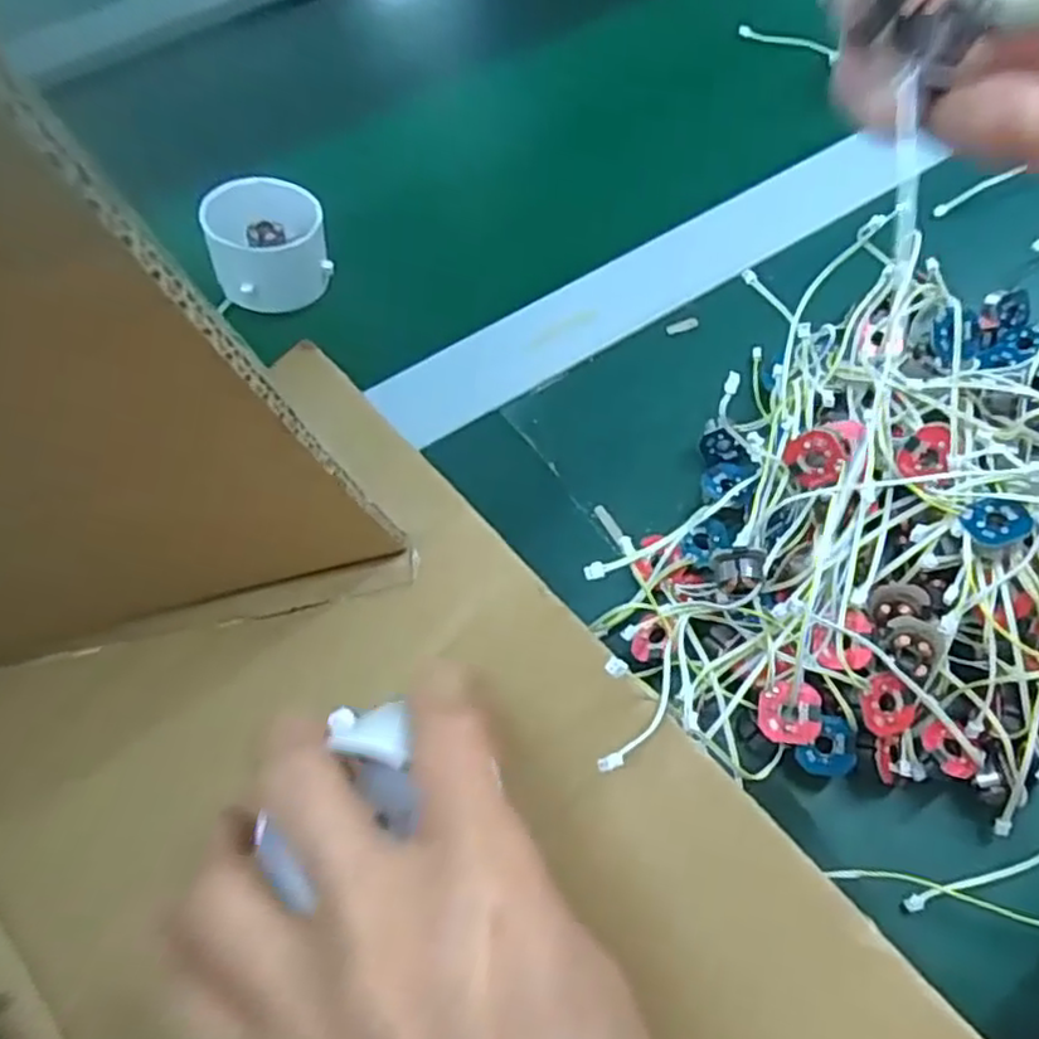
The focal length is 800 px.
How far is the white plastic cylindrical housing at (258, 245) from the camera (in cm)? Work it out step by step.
Edge pixels: (265, 176), (265, 314)
Actual size: about 6.2 cm
Size in the image = 314 - 176 = 138 px
Distance from the camera = focal length * actual size / size in the image = 800 * 6.2 / 138 = 35.9 cm
